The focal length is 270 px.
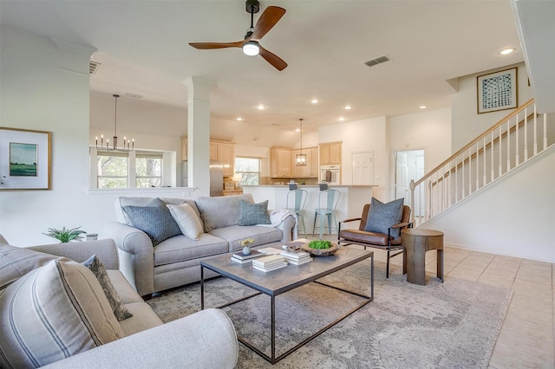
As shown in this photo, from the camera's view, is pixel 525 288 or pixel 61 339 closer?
pixel 61 339

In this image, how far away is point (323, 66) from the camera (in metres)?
4.20

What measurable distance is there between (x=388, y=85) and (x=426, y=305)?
3985mm

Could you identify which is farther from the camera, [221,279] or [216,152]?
[216,152]

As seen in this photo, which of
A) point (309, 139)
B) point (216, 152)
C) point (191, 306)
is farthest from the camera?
point (309, 139)

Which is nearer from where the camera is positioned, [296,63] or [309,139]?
[296,63]

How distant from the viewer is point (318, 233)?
19.1ft

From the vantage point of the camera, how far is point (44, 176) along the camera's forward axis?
334 cm

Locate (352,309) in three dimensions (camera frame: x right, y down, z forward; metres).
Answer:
(0.64, 1.06, 2.31)

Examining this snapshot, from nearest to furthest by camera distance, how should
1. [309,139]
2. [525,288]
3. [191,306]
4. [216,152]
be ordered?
[191,306]
[525,288]
[216,152]
[309,139]

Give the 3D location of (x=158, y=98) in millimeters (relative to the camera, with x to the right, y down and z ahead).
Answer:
(-2614, -1892, 5973)

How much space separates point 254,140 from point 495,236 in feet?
22.6

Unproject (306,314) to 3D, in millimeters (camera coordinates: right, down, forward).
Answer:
(239, 1072, 2238)

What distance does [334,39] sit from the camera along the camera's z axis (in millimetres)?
3412

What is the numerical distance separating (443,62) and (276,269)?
13.3ft

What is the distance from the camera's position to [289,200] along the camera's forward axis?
19.1 feet

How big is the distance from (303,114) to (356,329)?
19.8ft

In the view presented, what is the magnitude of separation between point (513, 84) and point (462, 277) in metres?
3.65

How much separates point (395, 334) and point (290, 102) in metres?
5.15

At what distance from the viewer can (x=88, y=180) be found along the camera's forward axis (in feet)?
11.9

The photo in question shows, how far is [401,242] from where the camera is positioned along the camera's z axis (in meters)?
3.14

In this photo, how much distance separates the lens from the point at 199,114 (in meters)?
4.59

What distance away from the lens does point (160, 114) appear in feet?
22.5
